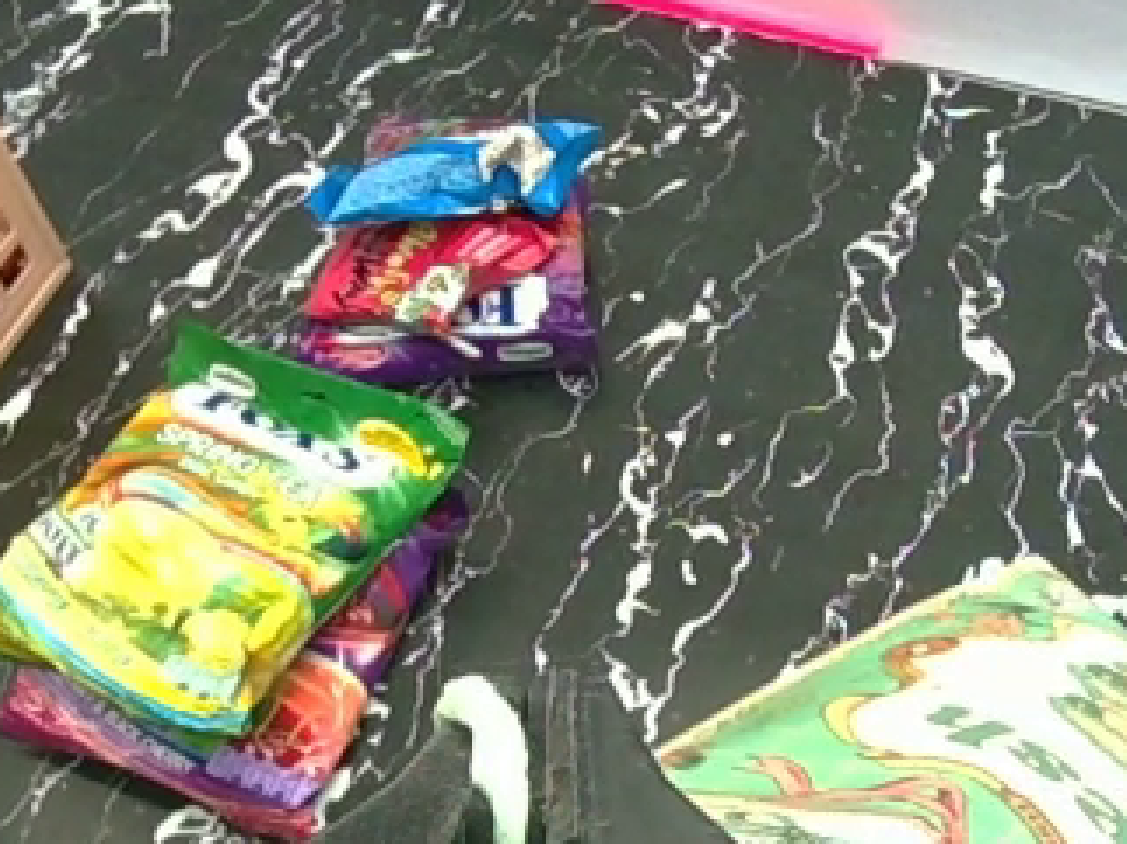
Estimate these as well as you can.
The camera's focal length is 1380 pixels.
Operator: If the camera were centred on the blue packet seen at (x=523, y=162) and should pan to centre the yellow-green snack packet seen at (x=267, y=478), which pan direction would be an error, right or left?
Robot: right
Operator: To put the yellow-green snack packet seen at (x=267, y=478) dead centre, is aiming the camera a bit more to the left the correct fix?
Robot: yes
Operator: If the photo is rotated 90 degrees clockwise, which ends up farther left: the blue packet seen at (x=523, y=162) or the yellow-green snack packet seen at (x=267, y=478)?
Robot: the yellow-green snack packet
Operator: Scrolling through this picture from its lower end, which of the yellow-green snack packet seen at (x=267, y=478) or the blue packet seen at (x=523, y=162) do you come across first?
Robot: the yellow-green snack packet
